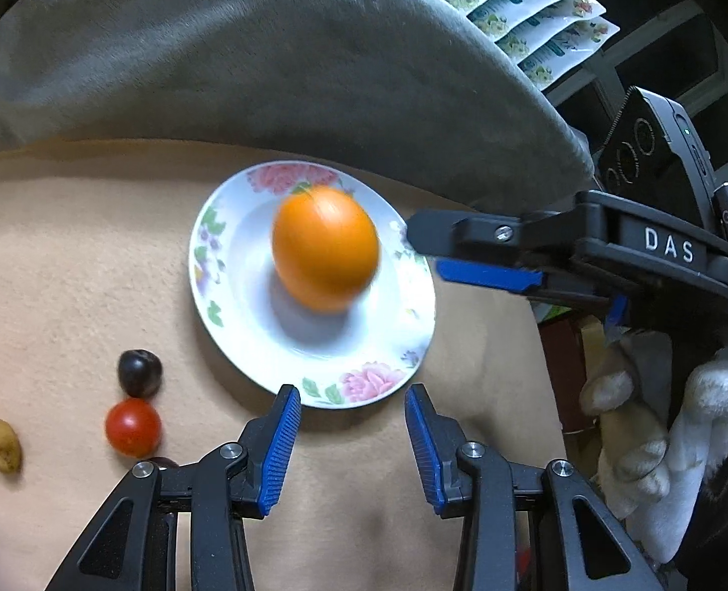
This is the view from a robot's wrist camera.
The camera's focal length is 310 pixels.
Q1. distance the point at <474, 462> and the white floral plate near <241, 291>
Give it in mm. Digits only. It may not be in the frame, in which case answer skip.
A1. 155

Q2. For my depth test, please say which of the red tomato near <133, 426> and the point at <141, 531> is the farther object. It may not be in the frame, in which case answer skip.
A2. red tomato near <133, 426>

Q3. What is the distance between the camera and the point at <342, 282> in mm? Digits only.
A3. 154

